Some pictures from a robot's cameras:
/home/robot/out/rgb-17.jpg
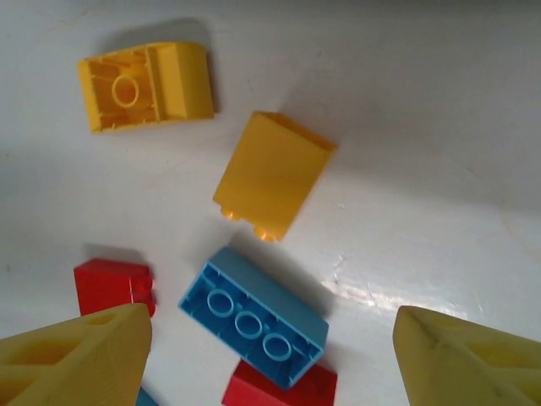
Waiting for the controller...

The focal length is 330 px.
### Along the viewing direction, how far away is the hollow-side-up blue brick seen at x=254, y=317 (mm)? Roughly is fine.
147

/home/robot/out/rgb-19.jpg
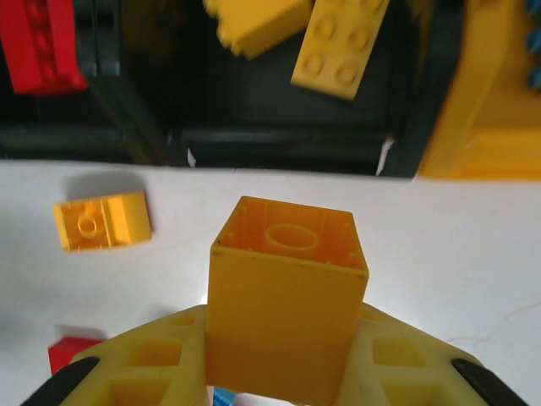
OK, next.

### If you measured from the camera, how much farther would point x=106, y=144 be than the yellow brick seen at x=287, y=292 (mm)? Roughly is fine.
97

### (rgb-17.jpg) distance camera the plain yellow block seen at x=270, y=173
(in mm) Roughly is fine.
120

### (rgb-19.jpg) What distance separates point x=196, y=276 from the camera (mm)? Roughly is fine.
215

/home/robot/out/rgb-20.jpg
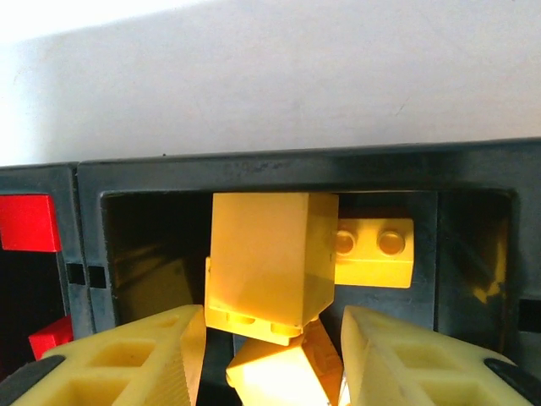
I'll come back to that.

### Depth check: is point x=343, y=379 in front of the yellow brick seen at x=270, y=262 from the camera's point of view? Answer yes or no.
no

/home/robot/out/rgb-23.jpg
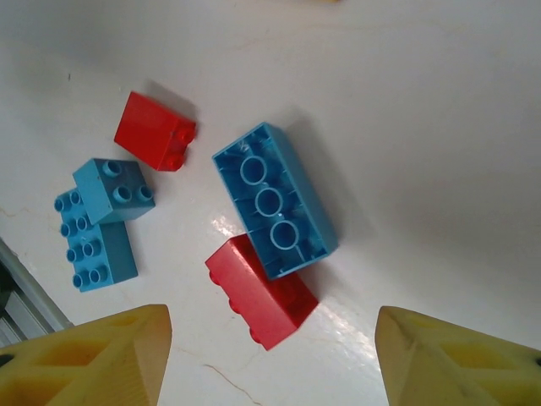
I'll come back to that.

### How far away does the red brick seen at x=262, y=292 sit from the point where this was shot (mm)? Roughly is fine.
141

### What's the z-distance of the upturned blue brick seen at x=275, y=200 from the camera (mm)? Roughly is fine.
149

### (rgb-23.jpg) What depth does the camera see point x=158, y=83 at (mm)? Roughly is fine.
196

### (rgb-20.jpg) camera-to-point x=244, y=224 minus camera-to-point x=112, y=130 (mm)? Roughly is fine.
-88

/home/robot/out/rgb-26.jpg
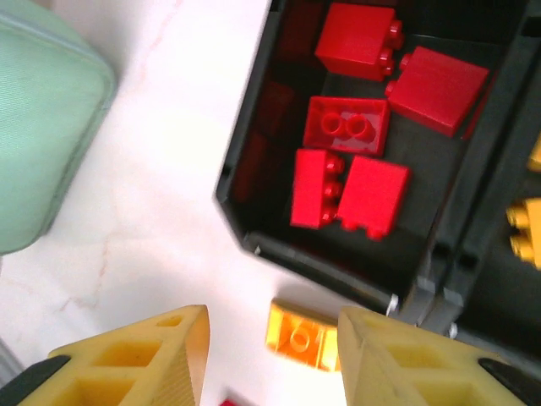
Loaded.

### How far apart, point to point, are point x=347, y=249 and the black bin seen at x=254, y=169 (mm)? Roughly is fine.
88

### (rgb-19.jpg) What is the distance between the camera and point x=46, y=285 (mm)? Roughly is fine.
245

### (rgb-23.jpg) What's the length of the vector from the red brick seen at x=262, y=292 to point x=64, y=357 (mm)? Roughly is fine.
82

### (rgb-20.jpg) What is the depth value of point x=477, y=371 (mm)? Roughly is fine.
60

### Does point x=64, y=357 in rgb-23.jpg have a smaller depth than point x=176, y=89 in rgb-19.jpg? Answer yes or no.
yes

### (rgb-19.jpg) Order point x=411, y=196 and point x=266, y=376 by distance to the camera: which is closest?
point x=266, y=376

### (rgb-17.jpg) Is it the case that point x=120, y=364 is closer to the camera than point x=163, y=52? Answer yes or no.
yes

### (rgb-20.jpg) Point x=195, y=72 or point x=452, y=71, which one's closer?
point x=452, y=71

